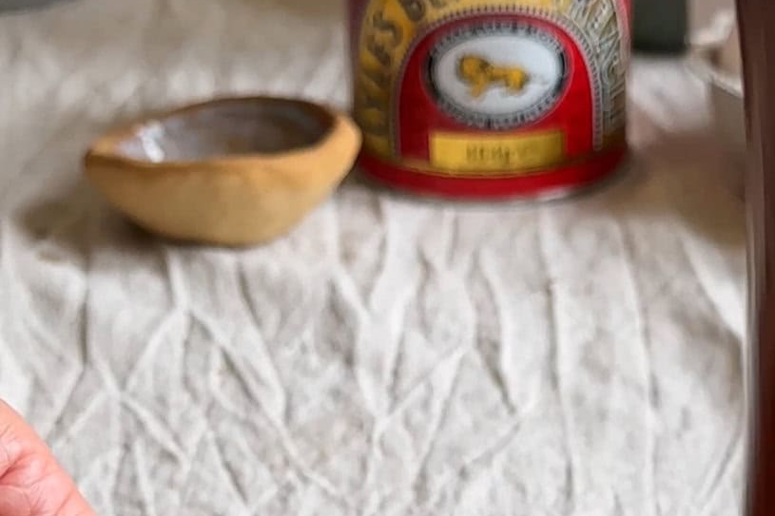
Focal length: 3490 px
The z-distance from the camera to the small wooden bowl is 98.3 cm.
The z-distance from the camera to the bowl rim is 99.7 cm.
The z-distance from the camera to the treacle tin at x=490, y=34 is 98.0 cm.
The z-distance from the camera to the point at x=439, y=440 is 92.8 cm.
